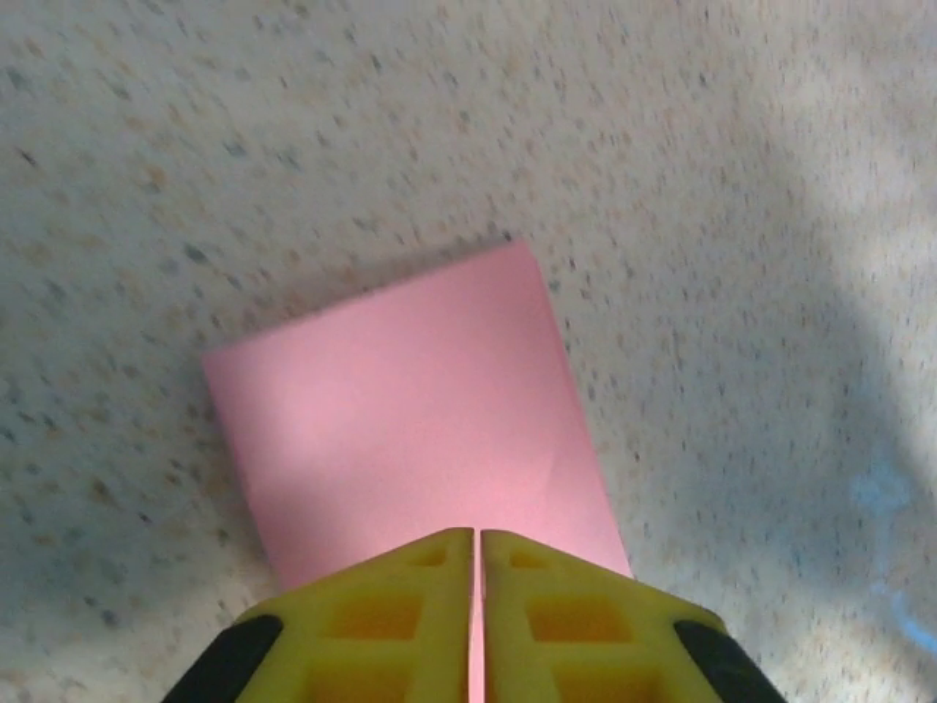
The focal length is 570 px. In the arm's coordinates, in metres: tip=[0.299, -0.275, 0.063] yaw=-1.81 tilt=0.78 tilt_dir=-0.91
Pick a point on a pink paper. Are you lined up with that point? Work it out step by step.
Pink paper: pixel (404, 413)
Where the gripper would land if it went straight down: (365, 513)
Offset right in the image ≈ 0.010 m
Offset up in the image ≈ 0.024 m
Image right, in the arm's axes = (cos(yaw), sin(yaw)) = (cos(-1.81), sin(-1.81)) = (-0.237, -0.972)
Image up, in the arm's axes = (-sin(yaw), cos(yaw)) = (0.972, -0.237)
Move = offset right * image right + offset up * image up = 0.010 * (-0.237, -0.972) + 0.024 * (0.972, -0.237) = (0.021, -0.015) m
New position = tip + move = (0.299, -0.275) + (0.021, -0.015) = (0.320, -0.290) m
Distance to move = sqrt(0.021^2 + (-0.015)^2) = 0.026 m
Lined up (within 0.02 m)? 0.026 >= 0.02, so no
